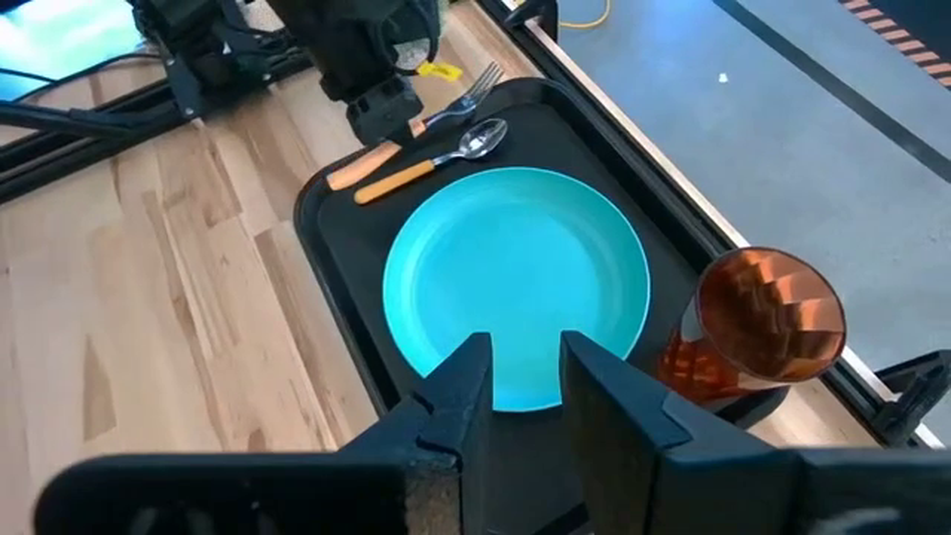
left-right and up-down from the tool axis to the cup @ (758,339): right: 20.0 cm; down: 12.4 cm
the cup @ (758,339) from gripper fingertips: 32.9 cm
